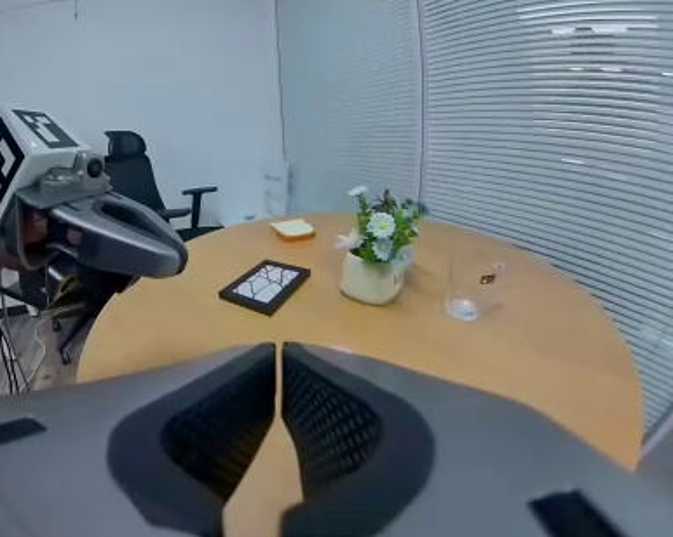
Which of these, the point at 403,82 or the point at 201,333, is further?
the point at 403,82

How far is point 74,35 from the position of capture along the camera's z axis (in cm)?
70.7

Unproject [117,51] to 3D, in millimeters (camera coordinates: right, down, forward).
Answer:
(-1354, -1342, 934)

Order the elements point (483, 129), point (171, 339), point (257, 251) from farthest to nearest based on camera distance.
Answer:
1. point (483, 129)
2. point (257, 251)
3. point (171, 339)

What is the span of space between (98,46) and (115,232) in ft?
6.572

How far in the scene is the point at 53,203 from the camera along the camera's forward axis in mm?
112

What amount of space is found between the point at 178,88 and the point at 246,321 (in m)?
1.783

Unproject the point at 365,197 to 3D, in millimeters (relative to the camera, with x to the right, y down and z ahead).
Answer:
(55, -127, 471)

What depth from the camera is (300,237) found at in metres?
0.721

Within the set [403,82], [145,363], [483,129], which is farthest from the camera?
[403,82]

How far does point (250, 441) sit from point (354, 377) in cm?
4.9

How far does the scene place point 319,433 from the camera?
8.8cm

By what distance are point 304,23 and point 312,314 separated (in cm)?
164.6

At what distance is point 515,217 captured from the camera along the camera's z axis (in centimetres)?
76.3

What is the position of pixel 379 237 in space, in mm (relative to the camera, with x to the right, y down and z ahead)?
(61, -42, 374)

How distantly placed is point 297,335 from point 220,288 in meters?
0.198

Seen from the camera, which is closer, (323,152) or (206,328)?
(206,328)

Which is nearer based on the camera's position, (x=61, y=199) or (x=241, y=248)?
(x=61, y=199)

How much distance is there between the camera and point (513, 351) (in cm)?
36.9

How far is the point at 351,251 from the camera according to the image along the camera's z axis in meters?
0.470

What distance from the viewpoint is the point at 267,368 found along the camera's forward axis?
0.103 metres

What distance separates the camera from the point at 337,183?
4.543ft

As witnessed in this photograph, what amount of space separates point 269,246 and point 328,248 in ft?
0.513
